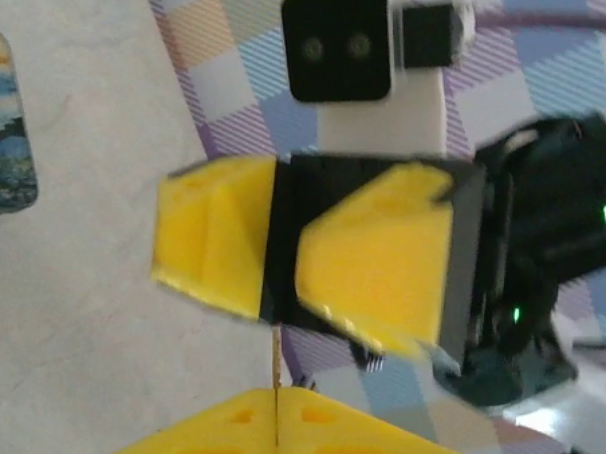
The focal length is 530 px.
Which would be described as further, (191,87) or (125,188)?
(191,87)

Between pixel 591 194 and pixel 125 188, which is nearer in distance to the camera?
pixel 591 194

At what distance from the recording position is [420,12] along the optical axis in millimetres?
177

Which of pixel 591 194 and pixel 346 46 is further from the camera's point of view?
pixel 591 194

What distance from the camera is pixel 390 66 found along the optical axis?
7.06 inches

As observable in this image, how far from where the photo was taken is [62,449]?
1.285 ft

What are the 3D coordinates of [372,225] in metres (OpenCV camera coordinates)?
(0.015, 0.000, 0.119)

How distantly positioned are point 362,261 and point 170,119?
2.008ft

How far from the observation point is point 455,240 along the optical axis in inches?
5.02

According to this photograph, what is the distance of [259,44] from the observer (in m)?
0.763

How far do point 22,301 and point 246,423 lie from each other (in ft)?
1.250

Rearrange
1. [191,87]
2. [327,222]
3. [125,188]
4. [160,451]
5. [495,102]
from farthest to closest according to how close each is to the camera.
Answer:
[191,87] → [495,102] → [125,188] → [327,222] → [160,451]

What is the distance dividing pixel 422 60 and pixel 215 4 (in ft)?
2.179

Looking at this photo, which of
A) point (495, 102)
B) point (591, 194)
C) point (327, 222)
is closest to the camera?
point (327, 222)

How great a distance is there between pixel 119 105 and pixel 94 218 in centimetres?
15.9

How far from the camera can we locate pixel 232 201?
0.518ft

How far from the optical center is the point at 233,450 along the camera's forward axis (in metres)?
0.070

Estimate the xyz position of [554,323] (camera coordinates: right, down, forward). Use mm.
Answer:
(149, 57, 320)

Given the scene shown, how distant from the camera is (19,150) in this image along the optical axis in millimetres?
337

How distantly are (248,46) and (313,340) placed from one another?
0.471 meters

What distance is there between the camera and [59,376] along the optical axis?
1.339 feet

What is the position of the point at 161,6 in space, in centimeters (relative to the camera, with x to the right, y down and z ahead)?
(-21.6, -33.8, 78.4)

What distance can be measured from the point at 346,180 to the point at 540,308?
13.6cm
